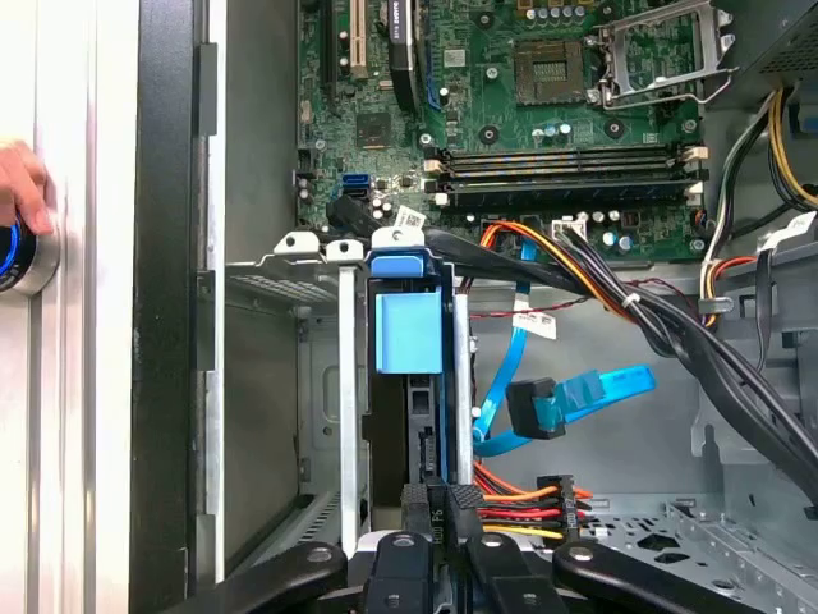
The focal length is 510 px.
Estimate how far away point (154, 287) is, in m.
0.156
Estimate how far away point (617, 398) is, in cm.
18.9
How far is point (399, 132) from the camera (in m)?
0.315
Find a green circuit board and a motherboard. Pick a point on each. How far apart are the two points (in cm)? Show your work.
Green circuit board: pixel (355, 131), depth ≈ 31.7 cm
Motherboard: pixel (455, 115), depth ≈ 31.1 cm
Difference across the image ≈ 6.2 cm
Depth difference = 31.7 − 31.1 = 0.6 cm
Distance = √(difference across the image² + depth difference²) = √(6.2² + 0.6²) = 6.2 cm
